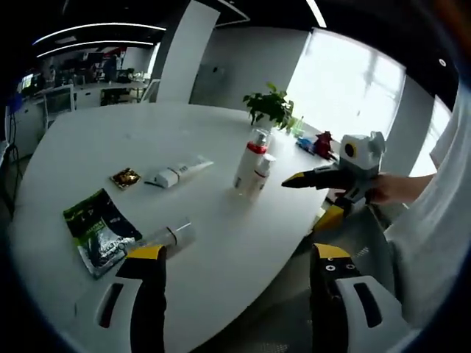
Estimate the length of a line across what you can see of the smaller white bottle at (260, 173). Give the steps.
Physical size ≈ 11.2 cm
Edges: (249, 198), (269, 154)
Size in pixels = sqrt((269 - 249)^2 + (198 - 154)^2) = 48 px
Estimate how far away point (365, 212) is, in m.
0.231
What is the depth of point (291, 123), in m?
1.112
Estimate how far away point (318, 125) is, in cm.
218.9
